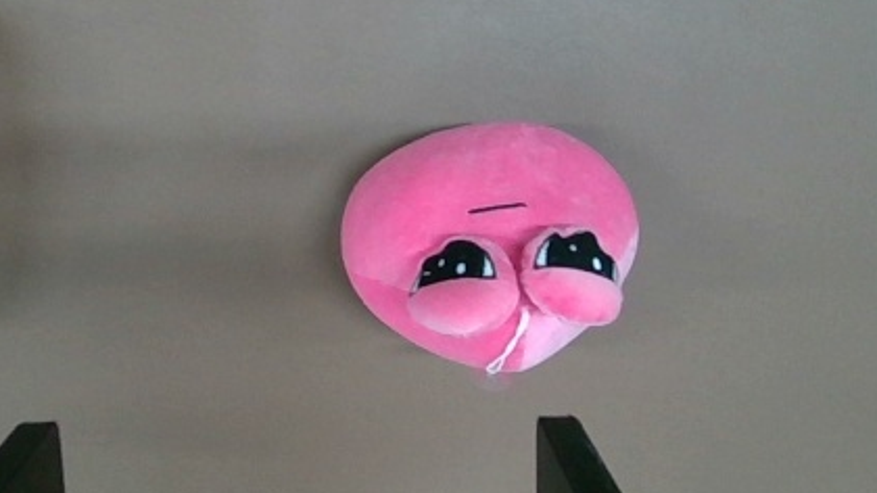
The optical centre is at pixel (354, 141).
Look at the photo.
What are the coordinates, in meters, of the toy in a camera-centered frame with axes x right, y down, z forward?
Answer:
(0.076, 0.057, 0.451)
